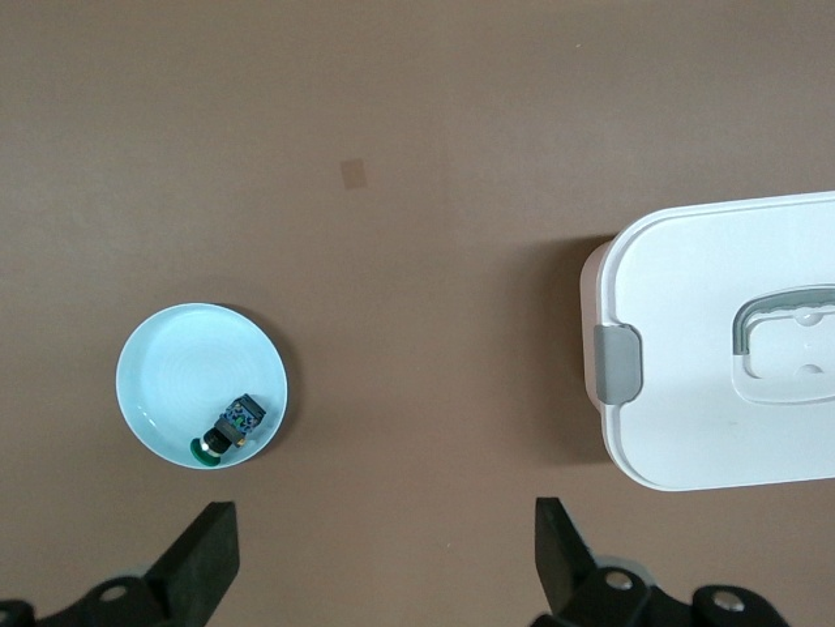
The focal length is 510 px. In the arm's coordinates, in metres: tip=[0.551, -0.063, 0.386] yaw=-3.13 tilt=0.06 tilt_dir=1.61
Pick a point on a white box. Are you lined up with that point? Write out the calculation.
White box: pixel (729, 340)
Spot straight below the gripper: (411, 321)
Offset right in the picture ≈ 0.256 m
Offset up in the picture ≈ 0.005 m, ignoring height (the point only appears below the landing spot because of the viewpoint)
Picture right, in the arm's axes = (cos(yaw), sin(yaw)) = (cos(-3.13), sin(-3.13)) = (-1.000, -0.012)
Picture up, in the arm's axes = (-sin(yaw), cos(yaw)) = (0.012, -1.000)
Move = offset right × picture right + offset up × picture up = 0.256 × (-1.000, -0.012) + 0.005 × (0.012, -1.000) = (-0.256, -0.008) m
Target = tip + move = (0.551, -0.063) + (-0.256, -0.008) = (0.295, -0.071) m
Length of the move = √((-0.256)² + (-0.008)²) = 0.256 m
Lined up (within 0.02 m)? 0.256 ≥ 0.02, so no
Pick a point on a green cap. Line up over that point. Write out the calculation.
Green cap: pixel (204, 453)
Spot straight below the gripper: (411, 321)
Offset right in the picture ≈ -0.227 m
Offset up in the picture ≈ -0.135 m
Picture right, in the arm's axes = (cos(yaw), sin(yaw)) = (cos(-3.13), sin(-3.13)) = (-1.000, -0.012)
Picture up, in the arm's axes = (-sin(yaw), cos(yaw)) = (0.012, -1.000)
Move = offset right × picture right + offset up × picture up = -0.227 × (-1.000, -0.012) + (-0.135) × (0.012, -1.000) = (0.225, 0.138) m
Target = tip + move = (0.551, -0.063) + (0.225, 0.138) = (0.776, 0.075) m
Length of the move = √(0.225² + 0.138²) = 0.264 m
Lined up before moving (within 0.02 m)? 0.264 ≥ 0.02, so no
